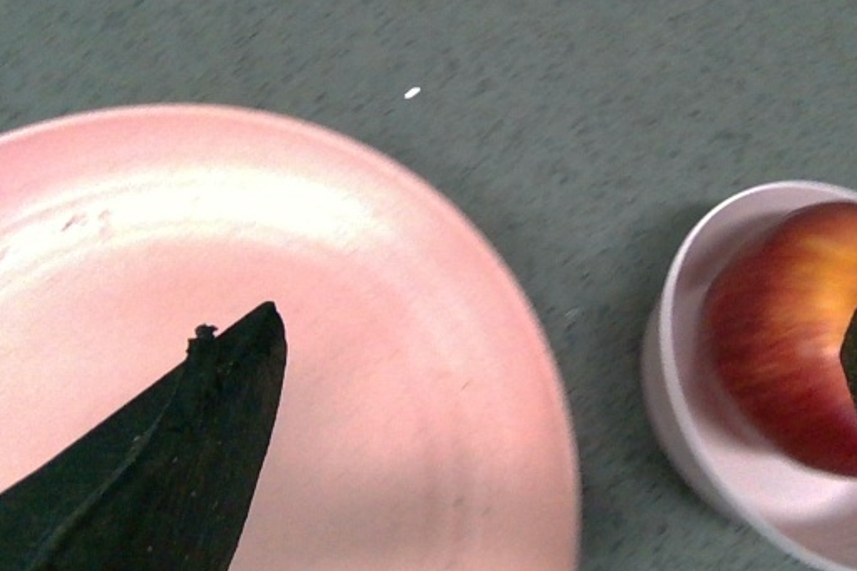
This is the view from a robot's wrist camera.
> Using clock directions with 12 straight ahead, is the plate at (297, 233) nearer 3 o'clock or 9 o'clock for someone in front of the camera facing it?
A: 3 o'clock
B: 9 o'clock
A
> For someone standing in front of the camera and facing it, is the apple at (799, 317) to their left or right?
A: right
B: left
B
